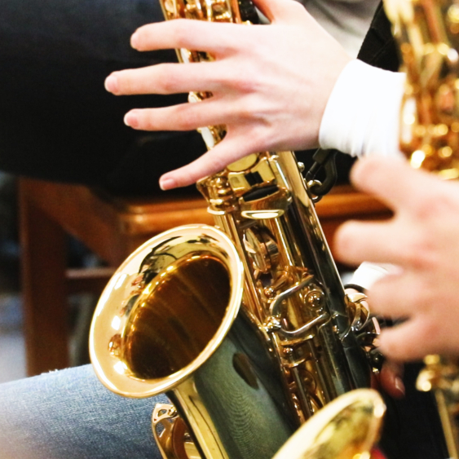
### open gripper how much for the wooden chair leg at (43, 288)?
4.1 centimeters

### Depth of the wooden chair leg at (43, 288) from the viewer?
115.1 centimeters

